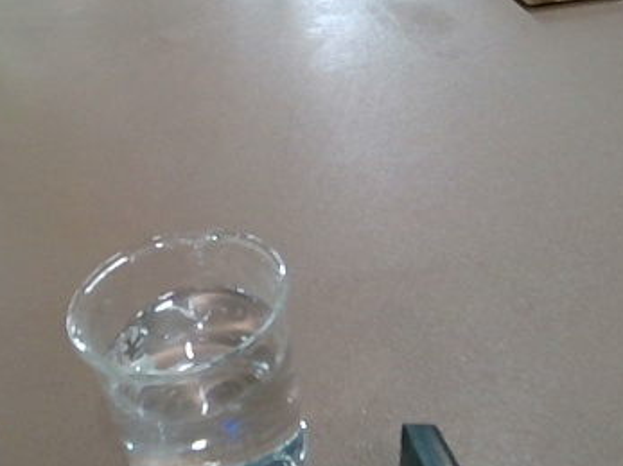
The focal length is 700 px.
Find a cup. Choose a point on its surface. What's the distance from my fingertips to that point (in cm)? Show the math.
Where the fingertips would meet: at (202, 436), depth ≈ 16.4 cm
Cup: at (178, 323), depth ≈ 18.1 cm
Forward = object depth − fingertip depth = 18.1 − 16.4 = 1.7 cm
Right of the fingertips ≈ -0.7 cm
Down from the fingertips ≈ -2.3 cm
Distance = √(forward² + right² + down²) = √(1.7² + (-0.7)² + (-2.3)²) = 2.9 cm
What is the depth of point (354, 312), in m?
0.220
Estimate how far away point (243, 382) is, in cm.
15.0
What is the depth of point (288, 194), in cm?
28.6
